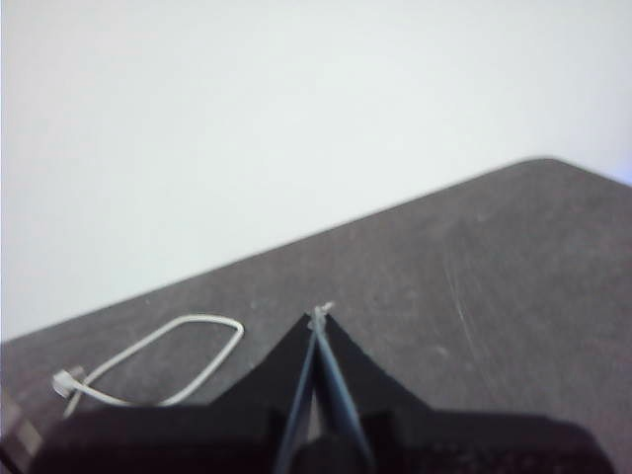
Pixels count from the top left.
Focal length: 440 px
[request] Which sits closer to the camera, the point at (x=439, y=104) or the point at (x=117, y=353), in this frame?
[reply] the point at (x=117, y=353)
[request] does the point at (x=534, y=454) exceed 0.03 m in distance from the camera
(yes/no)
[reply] yes
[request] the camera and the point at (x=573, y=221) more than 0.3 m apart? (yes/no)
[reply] yes
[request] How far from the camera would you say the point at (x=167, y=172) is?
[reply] 0.748 m
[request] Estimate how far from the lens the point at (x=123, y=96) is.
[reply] 0.692 m
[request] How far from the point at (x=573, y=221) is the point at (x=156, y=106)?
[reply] 0.623 m
